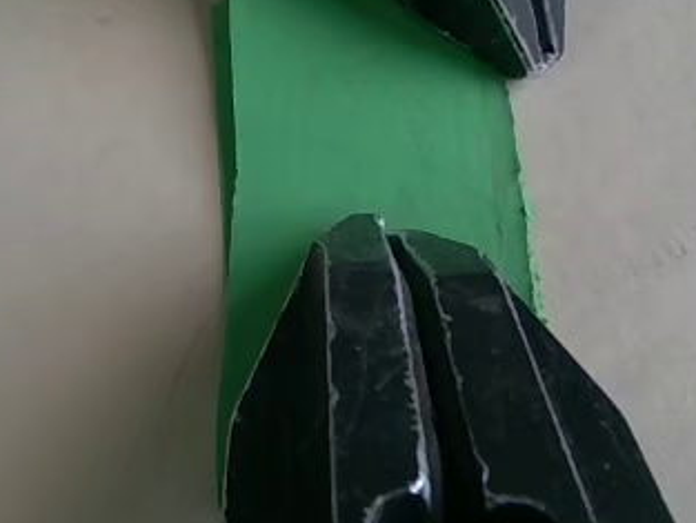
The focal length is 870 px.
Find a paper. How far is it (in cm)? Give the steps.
Pixel: (354, 96)
Edge pixels: (226, 179), (524, 177)
Apparent span = √((524 − 226)² + (179 − 177)²) = 298 px
True span ≈ 3.9 cm
Depth = focal length × true span / apparent span = 870 × 3.9 / 298 = 11.4 cm
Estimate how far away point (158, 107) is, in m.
0.120
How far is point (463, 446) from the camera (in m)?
0.062
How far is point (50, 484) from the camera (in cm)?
9.9
